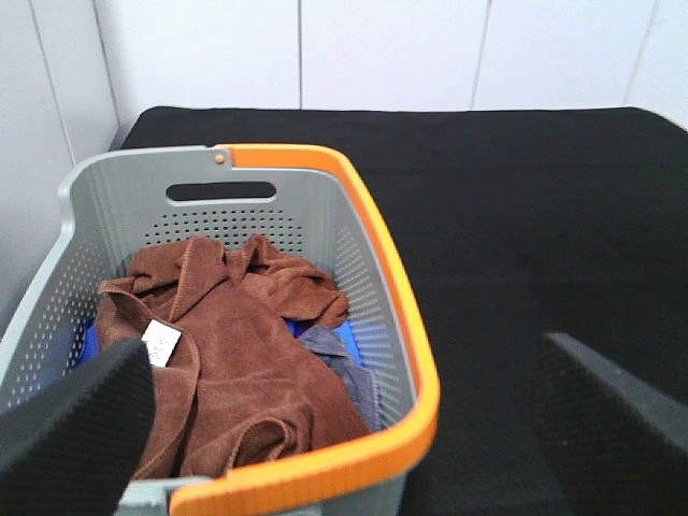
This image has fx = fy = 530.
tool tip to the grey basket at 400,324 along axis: 208 millimeters.
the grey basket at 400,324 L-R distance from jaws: Right 42 millimeters.
